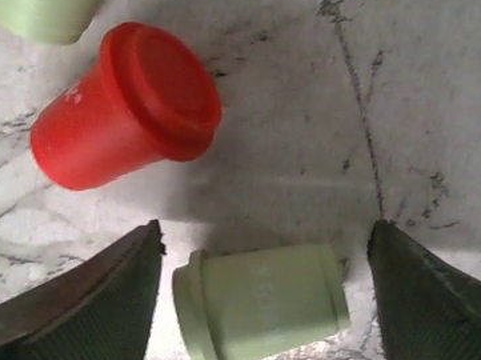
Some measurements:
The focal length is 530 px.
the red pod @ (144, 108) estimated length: 5 centimetres.
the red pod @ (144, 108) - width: 3 centimetres.
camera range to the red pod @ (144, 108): 12 centimetres.
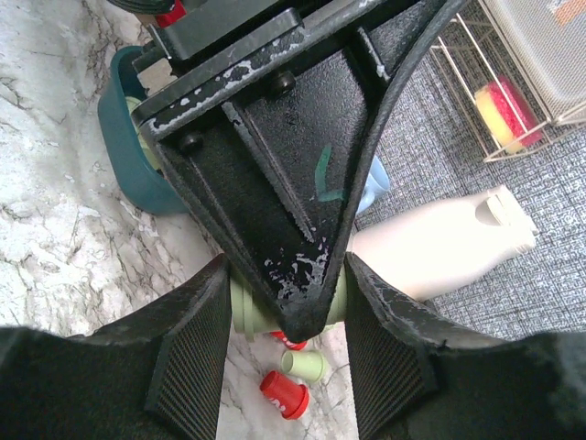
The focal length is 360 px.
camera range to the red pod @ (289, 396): 35 centimetres.
